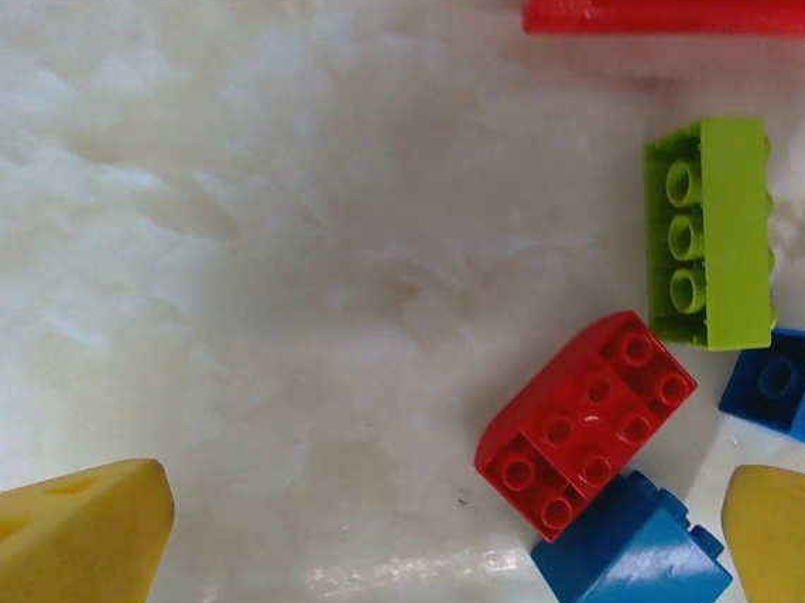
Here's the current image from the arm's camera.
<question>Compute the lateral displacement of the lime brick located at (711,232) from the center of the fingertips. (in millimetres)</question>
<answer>My estimate is 71 millimetres to the right.</answer>
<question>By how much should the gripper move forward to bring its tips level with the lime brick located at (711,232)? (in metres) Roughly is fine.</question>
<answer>Approx. 0.07 metres.</answer>
